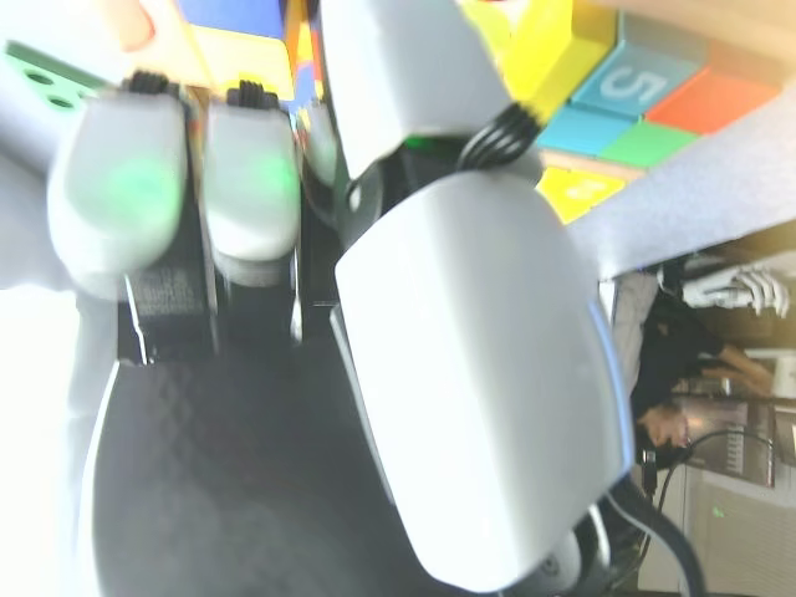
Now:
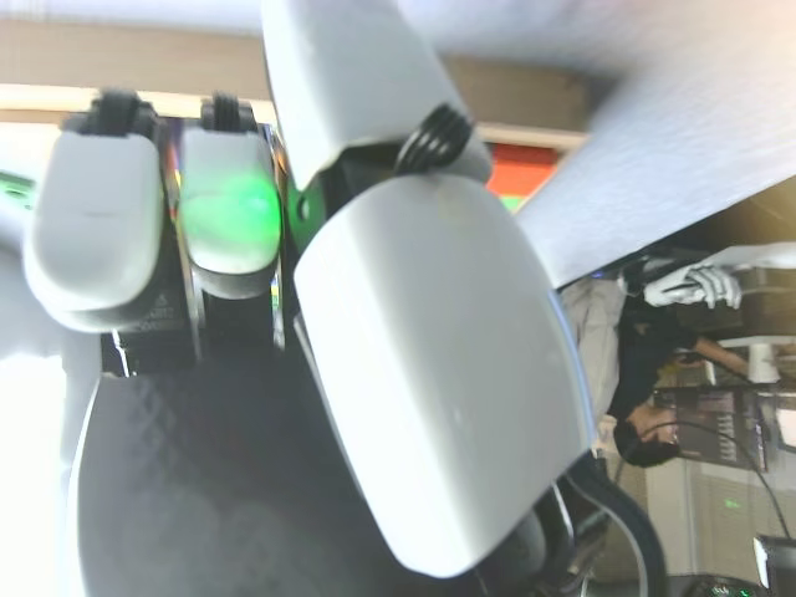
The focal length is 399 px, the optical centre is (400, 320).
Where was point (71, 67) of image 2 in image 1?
out of view
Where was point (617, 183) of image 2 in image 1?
[771, 141]
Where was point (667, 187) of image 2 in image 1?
out of view
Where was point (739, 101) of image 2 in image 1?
out of view
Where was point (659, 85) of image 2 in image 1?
out of view
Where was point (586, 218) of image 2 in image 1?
[705, 186]
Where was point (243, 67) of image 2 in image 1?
out of view
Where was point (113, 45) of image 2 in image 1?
out of view
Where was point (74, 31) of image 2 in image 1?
out of view
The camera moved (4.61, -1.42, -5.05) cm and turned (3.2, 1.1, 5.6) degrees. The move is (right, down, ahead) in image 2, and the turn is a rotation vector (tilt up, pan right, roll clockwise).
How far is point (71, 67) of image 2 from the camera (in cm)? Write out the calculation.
In image 1: out of view, so can't triangulate
Depth ≈ 13.6 cm
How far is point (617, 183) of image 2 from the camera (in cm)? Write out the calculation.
In image 1: (771, 141)
Lens distortion: too large to triangulate
Depth ≈ 27.2 cm
